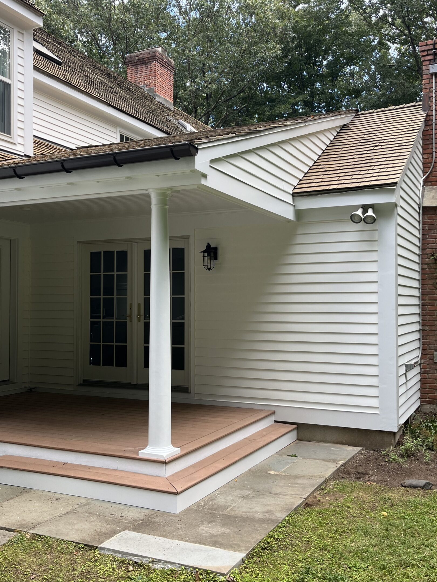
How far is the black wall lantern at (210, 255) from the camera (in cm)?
682.8
